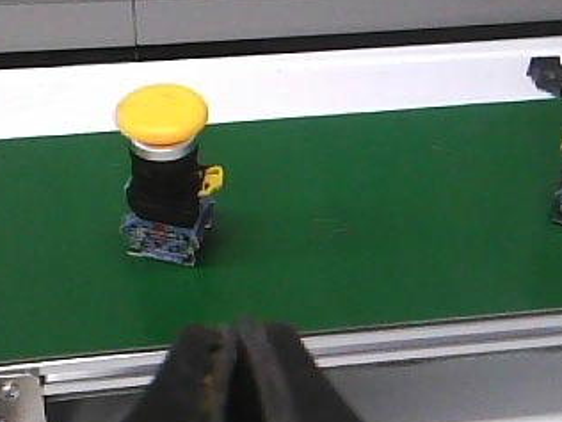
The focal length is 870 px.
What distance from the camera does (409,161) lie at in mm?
446

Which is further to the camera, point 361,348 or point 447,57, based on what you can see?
point 447,57

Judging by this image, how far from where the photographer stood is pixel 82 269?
38.0 centimetres

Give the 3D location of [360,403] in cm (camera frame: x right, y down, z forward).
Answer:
(3.7, 9.1, 42.1)

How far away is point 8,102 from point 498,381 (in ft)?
1.206

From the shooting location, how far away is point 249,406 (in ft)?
0.348

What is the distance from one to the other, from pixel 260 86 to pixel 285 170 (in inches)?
7.53

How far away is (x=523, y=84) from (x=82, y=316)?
1.281 ft

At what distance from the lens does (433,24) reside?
0.662 m

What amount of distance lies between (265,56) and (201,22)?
5.4 cm

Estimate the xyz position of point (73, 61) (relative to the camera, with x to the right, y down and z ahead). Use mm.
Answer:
(-152, -110, 630)

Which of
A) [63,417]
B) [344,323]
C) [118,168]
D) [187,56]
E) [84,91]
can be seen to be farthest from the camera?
[187,56]

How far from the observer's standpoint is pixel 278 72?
24.80 inches

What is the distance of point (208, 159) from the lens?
44.1cm

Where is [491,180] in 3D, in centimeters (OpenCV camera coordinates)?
(10.4, -1.5, 43.7)

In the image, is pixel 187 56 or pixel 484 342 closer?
pixel 484 342

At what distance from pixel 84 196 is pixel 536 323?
212mm

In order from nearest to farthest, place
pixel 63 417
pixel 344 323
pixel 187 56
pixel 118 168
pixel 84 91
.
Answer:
pixel 344 323 → pixel 63 417 → pixel 118 168 → pixel 84 91 → pixel 187 56

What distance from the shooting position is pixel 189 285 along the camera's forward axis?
1.235 ft

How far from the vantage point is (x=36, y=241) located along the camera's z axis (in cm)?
39.2

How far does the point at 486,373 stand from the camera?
0.437m

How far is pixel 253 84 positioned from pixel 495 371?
0.899 feet

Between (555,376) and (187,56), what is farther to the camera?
(187,56)
